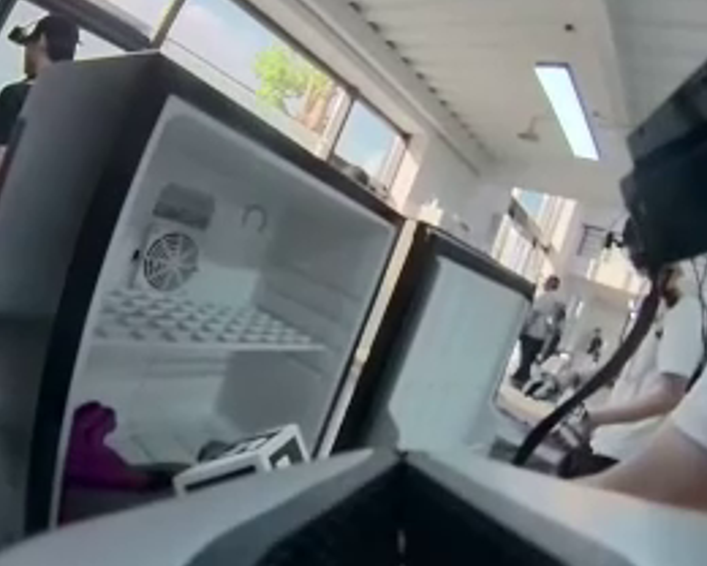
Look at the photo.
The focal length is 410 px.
<question>Is distance camera to the surface at x=330, y=50 smaller than 5 m? Yes or no?</question>
<answer>yes</answer>
<question>If you measured straight from the surface at x=531, y=42 to the surface at x=428, y=414 with a ruler, what would you get?</question>
<answer>2.50 m</answer>
<question>What's the straight distance from the surface at x=553, y=227 over to the surface at x=566, y=6?</question>
<answer>2.37 m</answer>
<question>How far away does the surface at x=566, y=6 sit from the point where this was shot?</question>
<answer>1.74 m</answer>
<question>From the camera, how far is the surface at x=531, y=42?</question>
<answer>2.17 m</answer>
